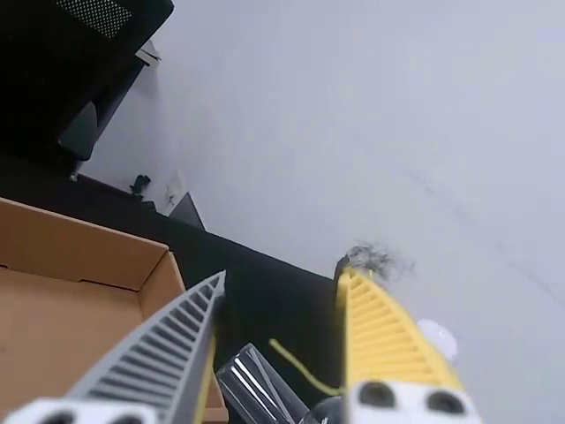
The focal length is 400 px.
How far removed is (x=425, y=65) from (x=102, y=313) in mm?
780

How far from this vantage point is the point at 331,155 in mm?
928

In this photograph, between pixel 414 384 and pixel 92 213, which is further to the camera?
pixel 92 213

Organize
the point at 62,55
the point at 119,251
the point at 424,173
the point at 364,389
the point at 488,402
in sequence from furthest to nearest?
the point at 424,173 → the point at 488,402 → the point at 62,55 → the point at 119,251 → the point at 364,389

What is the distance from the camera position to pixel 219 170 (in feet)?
3.890

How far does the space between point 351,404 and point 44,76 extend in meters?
0.528

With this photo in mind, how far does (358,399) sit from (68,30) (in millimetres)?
491

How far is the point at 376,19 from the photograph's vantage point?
943 millimetres

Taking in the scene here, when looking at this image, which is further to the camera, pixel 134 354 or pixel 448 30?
pixel 448 30

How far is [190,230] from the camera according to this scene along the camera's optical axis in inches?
19.85

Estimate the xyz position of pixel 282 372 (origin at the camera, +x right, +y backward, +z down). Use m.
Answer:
(0.010, -0.402, 0.166)

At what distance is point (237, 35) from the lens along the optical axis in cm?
127.2

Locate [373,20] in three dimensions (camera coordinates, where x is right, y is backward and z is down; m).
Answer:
(0.239, -0.946, -0.438)

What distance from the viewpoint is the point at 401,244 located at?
757mm

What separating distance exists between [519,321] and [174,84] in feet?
4.110

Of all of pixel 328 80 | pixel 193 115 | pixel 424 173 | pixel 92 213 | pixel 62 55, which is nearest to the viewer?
pixel 92 213

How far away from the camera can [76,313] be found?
11.36 inches

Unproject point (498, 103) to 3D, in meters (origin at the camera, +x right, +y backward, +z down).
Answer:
(0.399, -0.711, -0.182)

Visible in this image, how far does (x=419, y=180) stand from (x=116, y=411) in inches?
30.36

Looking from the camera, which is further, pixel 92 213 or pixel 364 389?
pixel 92 213

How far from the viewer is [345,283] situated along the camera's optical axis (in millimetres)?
121

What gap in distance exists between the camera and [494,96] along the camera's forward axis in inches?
28.25

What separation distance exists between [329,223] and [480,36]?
46.4 cm
